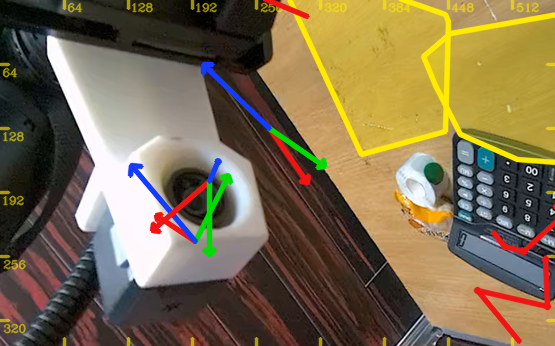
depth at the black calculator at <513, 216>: 0.46 metres
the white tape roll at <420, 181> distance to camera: 0.54 metres
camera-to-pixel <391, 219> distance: 0.69 metres
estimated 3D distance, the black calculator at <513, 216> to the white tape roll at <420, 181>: 0.11 metres
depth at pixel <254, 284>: 0.75 metres
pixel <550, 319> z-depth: 0.55 metres
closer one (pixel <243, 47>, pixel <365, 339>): pixel <243, 47>
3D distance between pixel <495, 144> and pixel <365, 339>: 0.47 metres
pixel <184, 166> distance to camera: 0.13 metres
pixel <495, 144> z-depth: 0.44 metres
